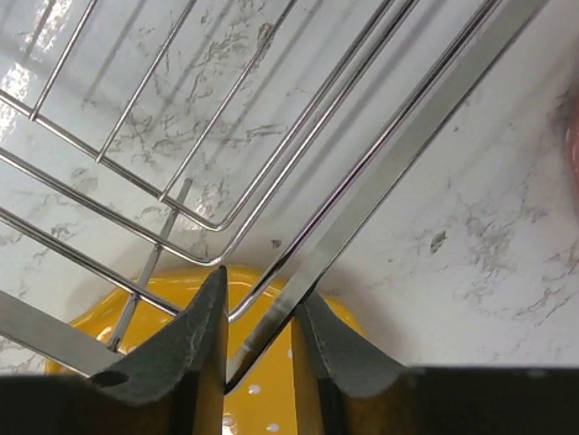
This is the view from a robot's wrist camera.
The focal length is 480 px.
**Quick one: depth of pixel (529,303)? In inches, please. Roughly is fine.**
10 inches

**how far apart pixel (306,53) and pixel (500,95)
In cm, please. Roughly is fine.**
9 centimetres

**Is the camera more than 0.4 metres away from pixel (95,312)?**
no

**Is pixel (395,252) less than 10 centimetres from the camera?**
no

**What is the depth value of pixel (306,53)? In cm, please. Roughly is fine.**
21 centimetres

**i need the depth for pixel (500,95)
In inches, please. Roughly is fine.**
9 inches

